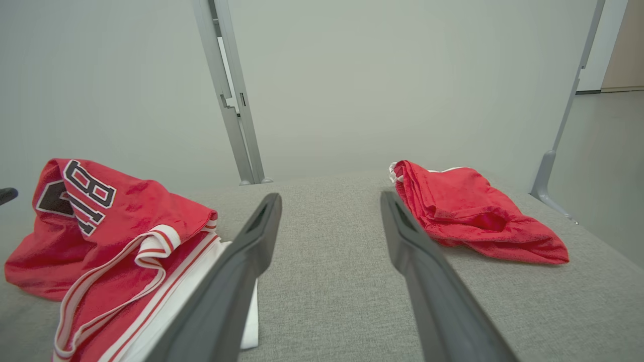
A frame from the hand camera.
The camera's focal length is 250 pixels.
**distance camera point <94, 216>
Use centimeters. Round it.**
28 cm

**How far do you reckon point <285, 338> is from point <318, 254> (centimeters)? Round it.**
9 cm

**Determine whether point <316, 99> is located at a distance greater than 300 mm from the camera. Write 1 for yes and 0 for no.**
1

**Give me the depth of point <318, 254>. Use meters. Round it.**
0.28 m

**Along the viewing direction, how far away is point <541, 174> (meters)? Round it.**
0.82 m

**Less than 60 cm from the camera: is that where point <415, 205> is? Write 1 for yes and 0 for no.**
1

